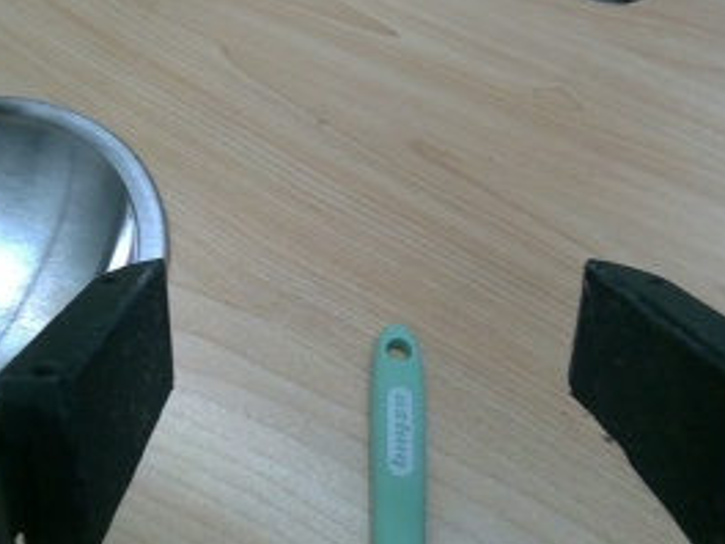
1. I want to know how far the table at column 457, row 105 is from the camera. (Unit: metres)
I'd say 0.242 metres.
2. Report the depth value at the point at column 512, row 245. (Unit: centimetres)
It's 21.0 centimetres away.
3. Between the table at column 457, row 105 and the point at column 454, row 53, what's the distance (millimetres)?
approx 32 millimetres
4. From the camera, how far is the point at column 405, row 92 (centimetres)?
Roughly 24.3 centimetres from the viewpoint.
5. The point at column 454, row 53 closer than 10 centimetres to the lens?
no
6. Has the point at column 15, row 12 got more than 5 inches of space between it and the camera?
yes
